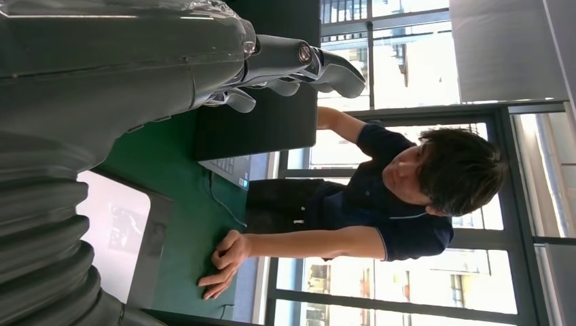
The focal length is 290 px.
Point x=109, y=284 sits 30.2cm from the camera.
